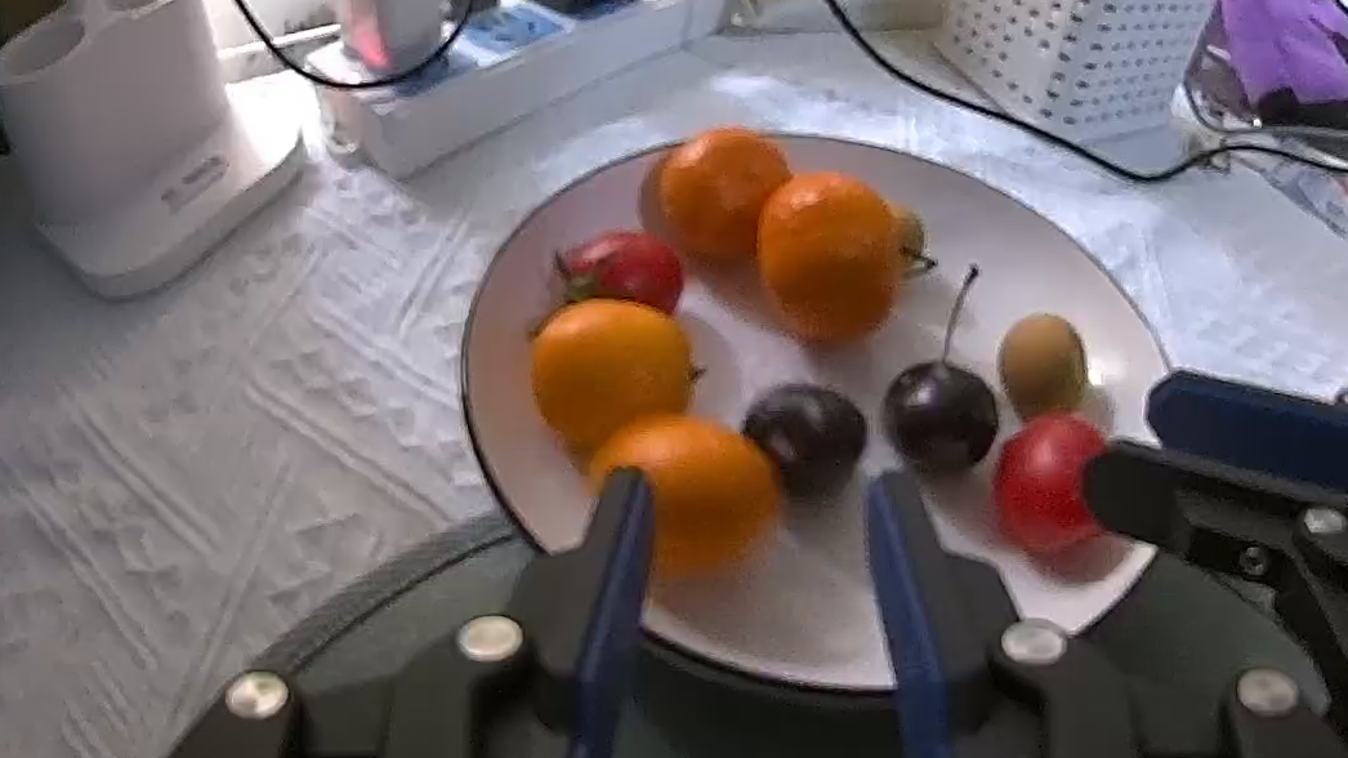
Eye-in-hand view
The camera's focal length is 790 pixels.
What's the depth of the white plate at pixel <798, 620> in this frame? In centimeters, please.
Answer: Maybe 15.2 cm.
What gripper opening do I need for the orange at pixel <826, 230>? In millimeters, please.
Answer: 36 mm wide.
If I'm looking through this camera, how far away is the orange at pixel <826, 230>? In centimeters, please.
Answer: That's 19.0 cm.
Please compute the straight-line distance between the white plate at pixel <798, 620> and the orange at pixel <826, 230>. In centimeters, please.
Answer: I get 9.1 cm.
